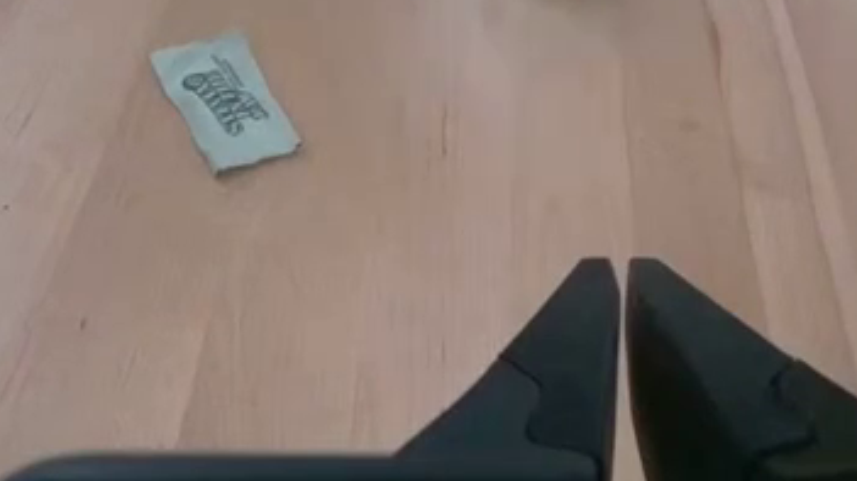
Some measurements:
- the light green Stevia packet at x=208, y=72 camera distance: 29.3 centimeters.
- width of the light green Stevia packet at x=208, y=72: 3.1 centimeters.
